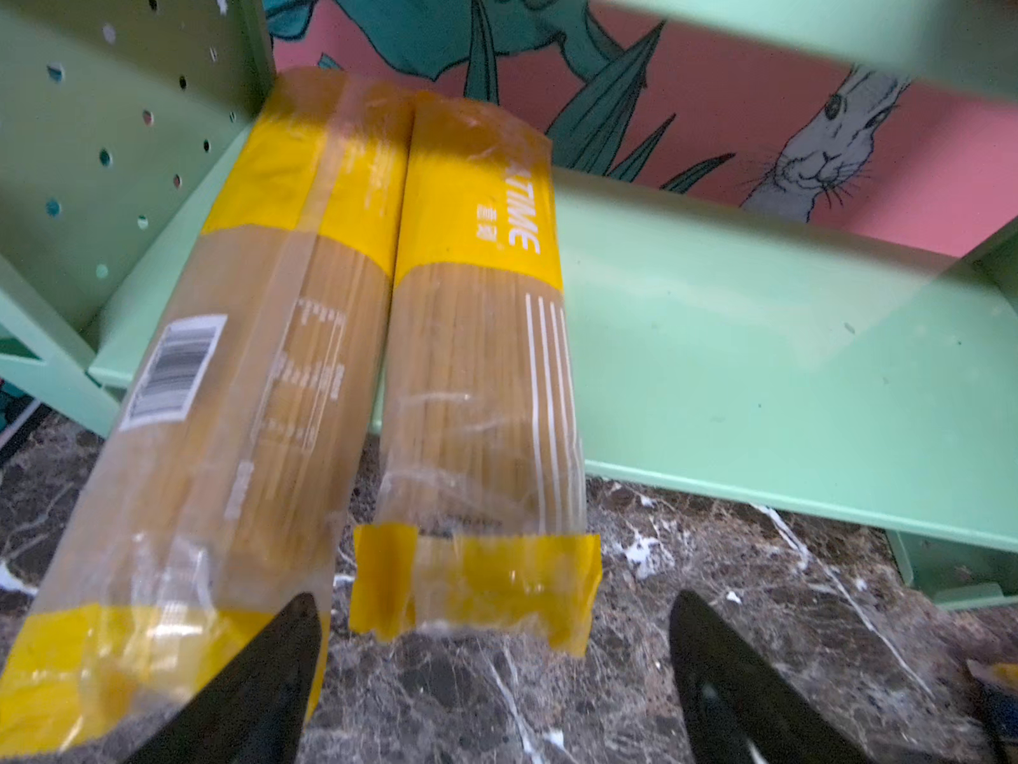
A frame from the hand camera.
**Question:** Hey, how wide's the yellow-ended spaghetti pack at (209, 518)?
A. 14 centimetres
B. 7 centimetres
**Answer:** B. 7 centimetres

**Question:** How long is the yellow-ended spaghetti pack at (209, 518) in reality?
A. 28 centimetres
B. 16 centimetres
C. 49 centimetres
D. 9 centimetres
**Answer:** A. 28 centimetres

**Question:** How much distance separates the camera from the barcode label?
A. 14 centimetres
B. 7 centimetres
C. 45 centimetres
D. 25 centimetres
**Answer:** A. 14 centimetres

